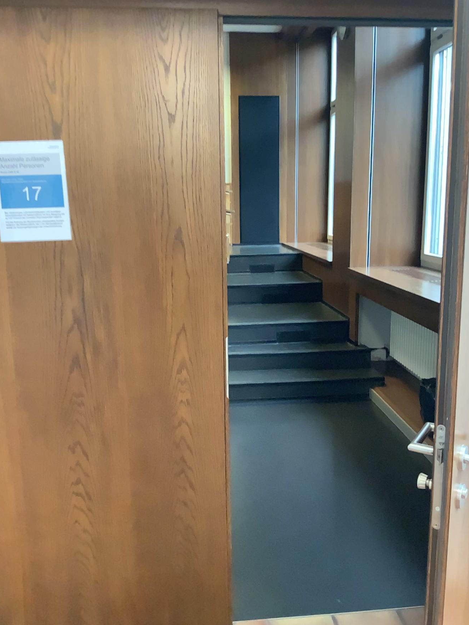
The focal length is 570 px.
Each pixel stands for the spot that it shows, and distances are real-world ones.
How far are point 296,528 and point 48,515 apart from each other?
1.25 meters

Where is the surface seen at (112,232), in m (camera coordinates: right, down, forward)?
(-0.39, -0.25, 1.80)

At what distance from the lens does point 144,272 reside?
1.83m

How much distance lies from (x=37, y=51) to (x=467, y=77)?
1259mm

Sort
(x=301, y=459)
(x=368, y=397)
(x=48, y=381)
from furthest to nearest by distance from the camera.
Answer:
(x=368, y=397) → (x=301, y=459) → (x=48, y=381)

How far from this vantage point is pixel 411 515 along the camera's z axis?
9.31 feet

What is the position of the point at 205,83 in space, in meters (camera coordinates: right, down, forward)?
(-0.09, -0.70, 1.72)

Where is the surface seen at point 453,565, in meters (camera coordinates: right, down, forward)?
(0.55, 0.63, 1.44)

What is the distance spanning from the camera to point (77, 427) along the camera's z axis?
1902mm

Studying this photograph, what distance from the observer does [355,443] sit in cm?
368

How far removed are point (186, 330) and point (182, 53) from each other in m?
0.86

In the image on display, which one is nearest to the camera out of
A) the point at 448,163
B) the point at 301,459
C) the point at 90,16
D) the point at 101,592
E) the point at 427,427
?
the point at 448,163

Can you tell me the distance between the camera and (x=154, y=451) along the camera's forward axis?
1947 millimetres

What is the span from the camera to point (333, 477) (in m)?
3.22

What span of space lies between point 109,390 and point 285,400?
2643 mm

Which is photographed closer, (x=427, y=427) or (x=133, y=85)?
(x=427, y=427)

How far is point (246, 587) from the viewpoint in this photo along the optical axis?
2.31 meters

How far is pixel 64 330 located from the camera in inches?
72.3

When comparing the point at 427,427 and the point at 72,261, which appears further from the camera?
the point at 72,261

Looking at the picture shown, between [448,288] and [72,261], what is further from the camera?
[72,261]

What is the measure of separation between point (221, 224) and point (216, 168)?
0.58 feet

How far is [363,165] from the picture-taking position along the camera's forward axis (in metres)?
4.91

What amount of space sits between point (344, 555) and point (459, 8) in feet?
7.25
